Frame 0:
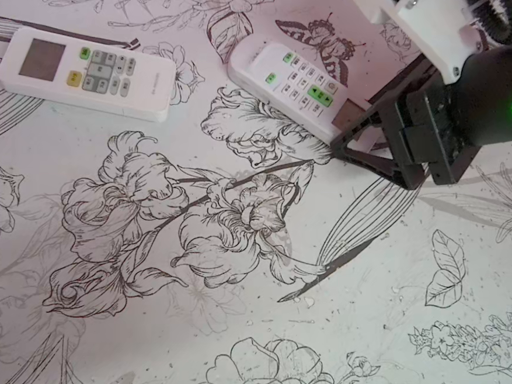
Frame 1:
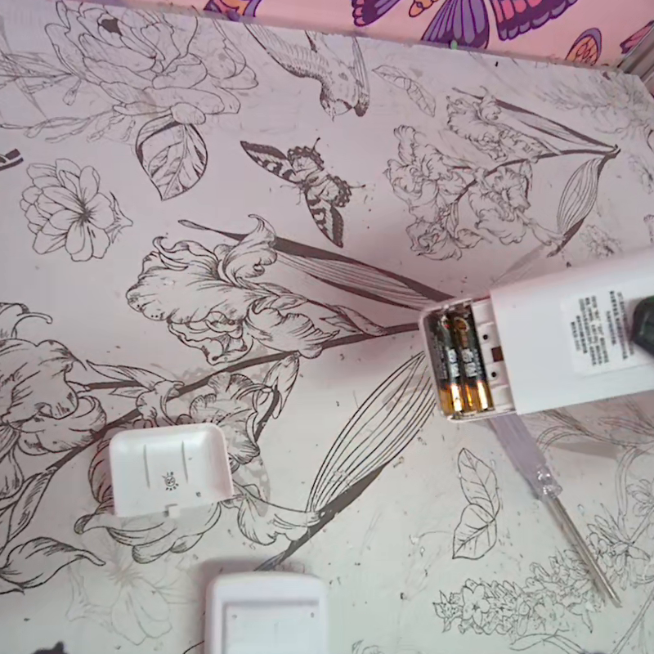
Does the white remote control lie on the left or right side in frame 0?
left

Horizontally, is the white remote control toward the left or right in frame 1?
right

